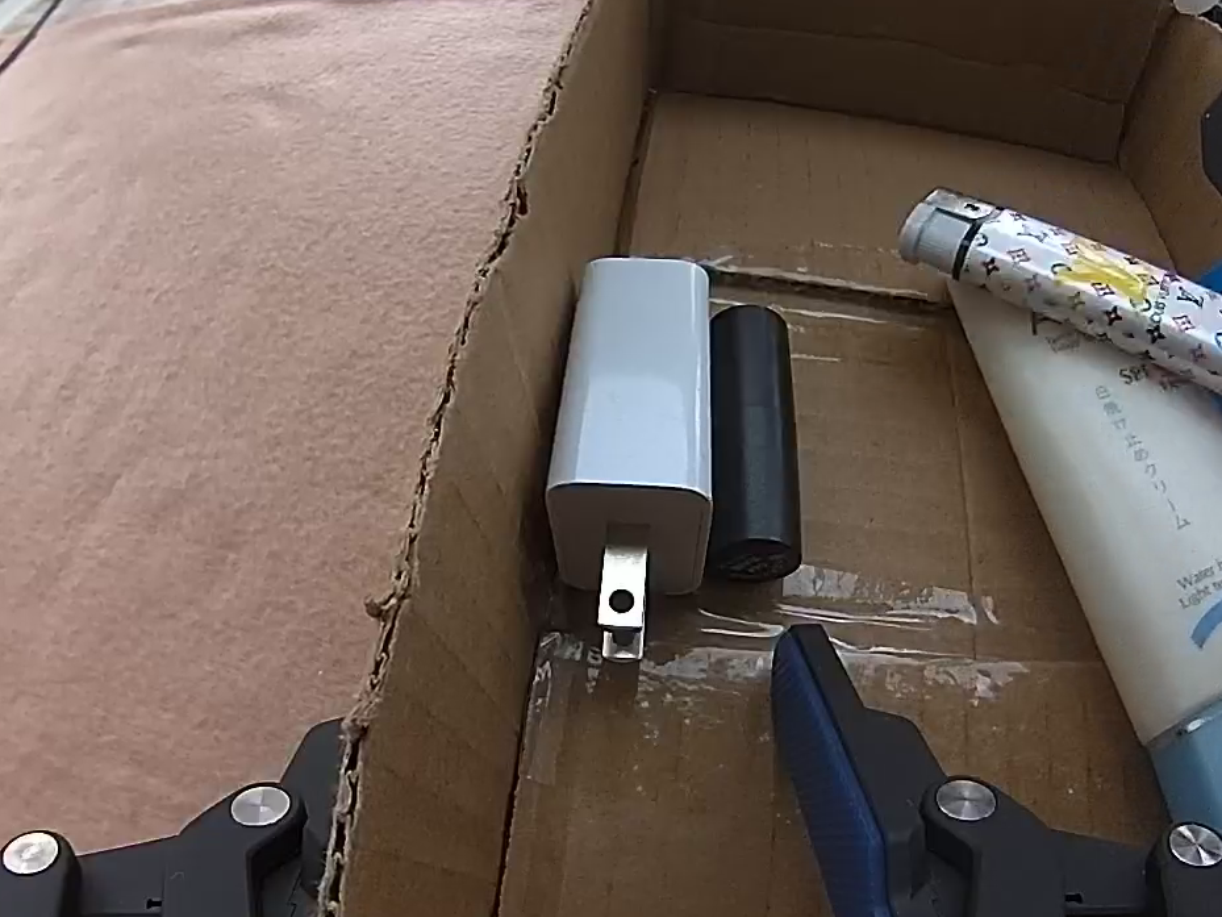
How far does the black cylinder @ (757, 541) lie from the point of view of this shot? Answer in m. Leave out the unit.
0.126
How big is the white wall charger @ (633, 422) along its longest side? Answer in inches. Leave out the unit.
2.6
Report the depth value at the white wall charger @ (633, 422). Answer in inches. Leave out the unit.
4.6
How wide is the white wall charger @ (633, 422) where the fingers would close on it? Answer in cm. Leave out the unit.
2.2
